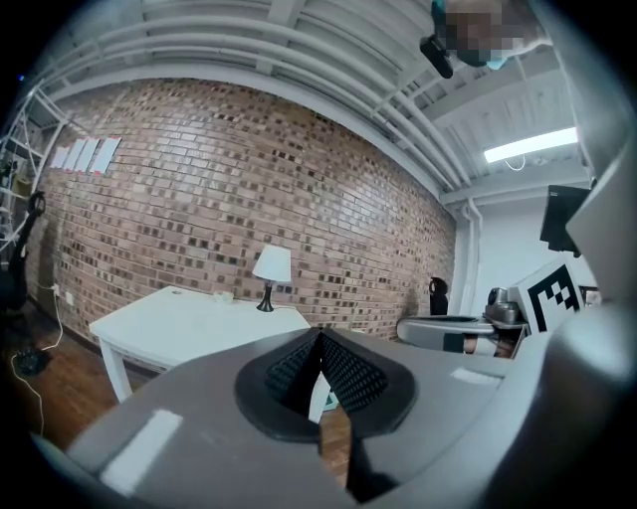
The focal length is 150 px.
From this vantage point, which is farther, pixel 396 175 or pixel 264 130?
pixel 396 175

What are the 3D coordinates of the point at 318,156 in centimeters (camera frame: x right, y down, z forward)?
(0.4, -75.6, 104.4)

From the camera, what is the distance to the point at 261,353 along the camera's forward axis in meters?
0.068

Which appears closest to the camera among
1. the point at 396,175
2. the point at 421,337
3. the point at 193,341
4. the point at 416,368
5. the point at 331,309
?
the point at 416,368

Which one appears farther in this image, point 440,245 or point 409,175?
point 440,245

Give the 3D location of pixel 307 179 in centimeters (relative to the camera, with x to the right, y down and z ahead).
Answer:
(-7.4, -53.3, 100.6)

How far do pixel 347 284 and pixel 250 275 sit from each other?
2.321ft

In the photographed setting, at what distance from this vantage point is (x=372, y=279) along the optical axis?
1.246m

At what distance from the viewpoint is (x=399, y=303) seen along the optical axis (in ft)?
4.637

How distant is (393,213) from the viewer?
4.509 feet

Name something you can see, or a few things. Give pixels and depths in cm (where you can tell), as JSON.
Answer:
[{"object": "tape", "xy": [222, 297], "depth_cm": 68.2}, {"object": "table", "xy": [178, 321]}]

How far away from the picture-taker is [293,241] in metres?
0.966

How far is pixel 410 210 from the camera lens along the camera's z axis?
1.508 meters

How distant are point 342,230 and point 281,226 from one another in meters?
0.464

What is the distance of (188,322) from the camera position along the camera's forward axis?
42.2 centimetres

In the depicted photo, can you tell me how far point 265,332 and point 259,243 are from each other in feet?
1.732

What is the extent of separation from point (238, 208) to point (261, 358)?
94.4 centimetres

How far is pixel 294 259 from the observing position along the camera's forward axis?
969 mm
